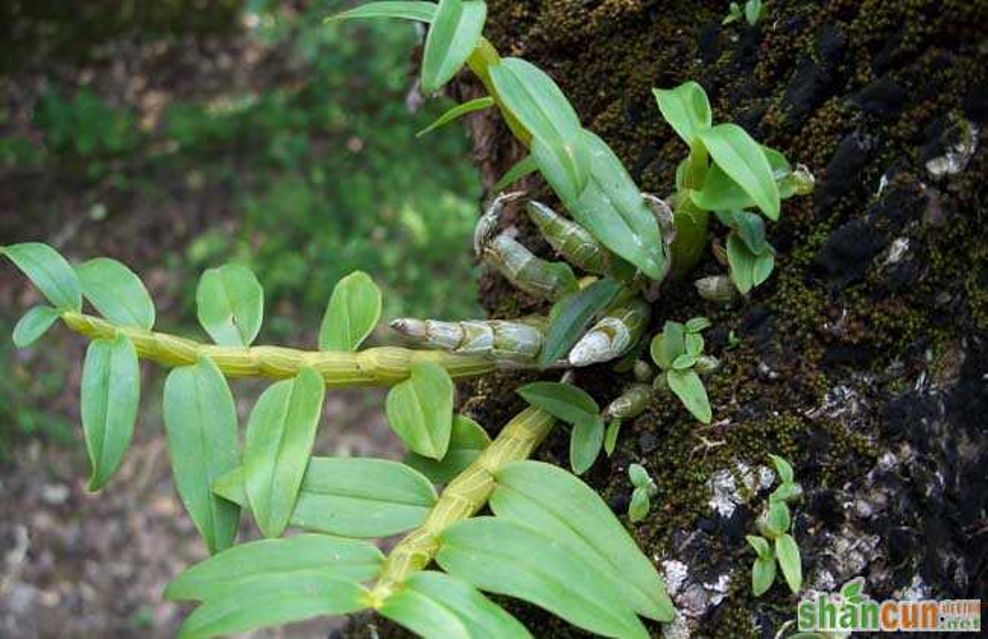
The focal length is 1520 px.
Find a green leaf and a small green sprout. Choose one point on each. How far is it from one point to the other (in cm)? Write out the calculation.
Green leaf: pixel (351, 496), depth ≈ 50.4 cm
Small green sprout: pixel (777, 536), depth ≈ 48.5 cm
Offset across the image ≈ 13.8 cm
Depth offset = 50.4 - 48.5 = 1.9 cm
Total distance = √(offset across the image² + depth offset²) = √(13.8² + 1.9²) = 13.9 cm
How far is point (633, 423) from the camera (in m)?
0.534
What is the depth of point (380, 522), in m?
0.500
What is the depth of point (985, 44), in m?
0.494
